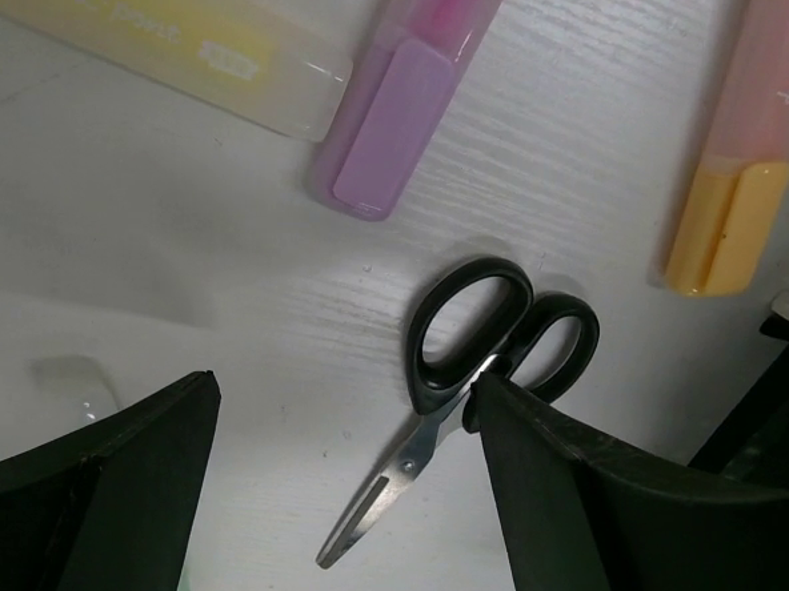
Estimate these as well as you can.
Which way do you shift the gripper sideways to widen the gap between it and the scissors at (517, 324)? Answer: left
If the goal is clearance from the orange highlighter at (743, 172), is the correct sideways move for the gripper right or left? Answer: left
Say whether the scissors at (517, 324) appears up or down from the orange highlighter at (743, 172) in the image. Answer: down
